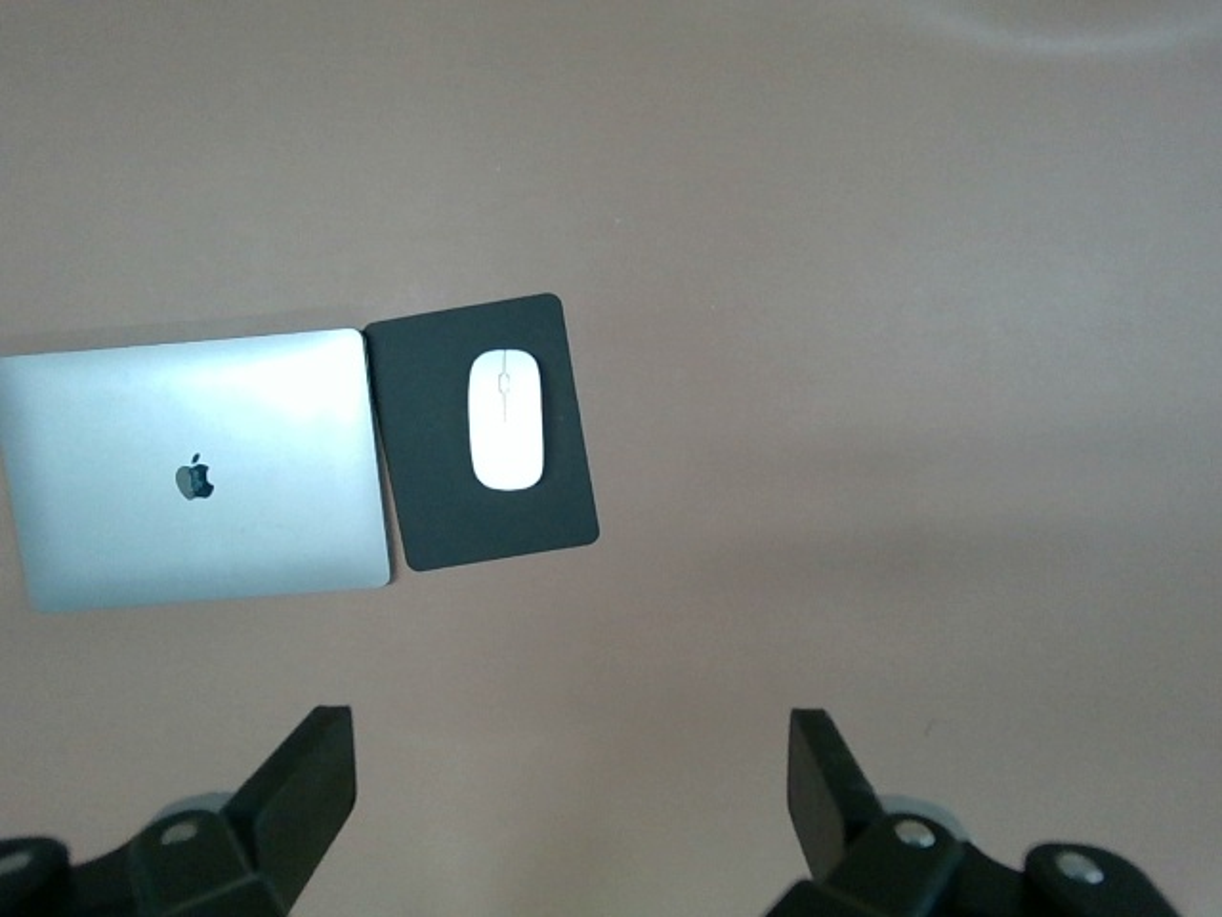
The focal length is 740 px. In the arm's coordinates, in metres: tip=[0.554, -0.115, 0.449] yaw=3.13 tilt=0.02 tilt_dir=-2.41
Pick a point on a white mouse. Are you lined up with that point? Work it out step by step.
White mouse: pixel (503, 390)
Going straight down, the gripper lands at: (597, 501)
Offset right in the picture: about -0.072 m
Offset up in the picture: about 0.092 m
Picture right, in the arm's axes = (cos(yaw), sin(yaw)) = (cos(3.13), sin(3.13)) = (-1.000, 0.012)
Picture up, in the arm's axes = (-sin(yaw), cos(yaw)) = (-0.012, -1.000)
Move = offset right * picture right + offset up * picture up = -0.072 * (-1.000, 0.012) + 0.092 * (-0.012, -1.000) = (0.071, -0.093) m
Goal = tip + move = (0.554, -0.115) + (0.071, -0.093) = (0.625, -0.208) m
Length of the move = sqrt(0.071^2 + (-0.093)^2) = 0.117 m
Lined up (within 0.02 m)? 0.117 >= 0.02, so no
